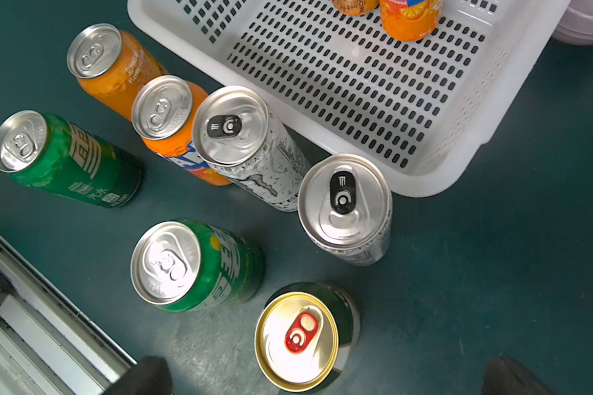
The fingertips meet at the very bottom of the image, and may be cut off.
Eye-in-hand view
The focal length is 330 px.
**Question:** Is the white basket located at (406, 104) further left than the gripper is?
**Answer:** No.

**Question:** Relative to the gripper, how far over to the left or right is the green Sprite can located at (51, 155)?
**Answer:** 23.6 centimetres to the left.

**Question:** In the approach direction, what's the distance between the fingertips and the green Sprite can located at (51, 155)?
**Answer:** 20.5 centimetres.

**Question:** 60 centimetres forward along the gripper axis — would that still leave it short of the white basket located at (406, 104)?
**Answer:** No.

